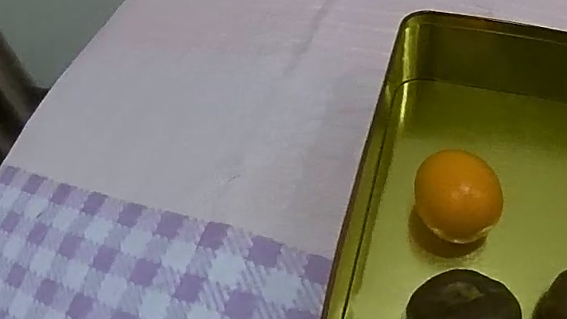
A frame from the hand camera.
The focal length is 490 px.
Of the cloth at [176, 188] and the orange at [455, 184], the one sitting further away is the cloth.
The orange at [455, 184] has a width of 3.6 cm.
